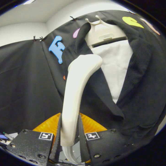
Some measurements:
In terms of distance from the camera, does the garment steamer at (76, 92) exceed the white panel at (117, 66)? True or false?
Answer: False
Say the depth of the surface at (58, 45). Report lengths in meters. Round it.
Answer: 0.72 meters
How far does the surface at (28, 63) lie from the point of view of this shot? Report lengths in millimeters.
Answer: 647 millimeters
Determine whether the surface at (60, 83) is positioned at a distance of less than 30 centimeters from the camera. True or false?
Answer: False
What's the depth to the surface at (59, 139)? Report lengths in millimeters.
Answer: 57 millimeters
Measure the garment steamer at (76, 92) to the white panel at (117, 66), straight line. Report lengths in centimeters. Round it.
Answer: 14 centimeters
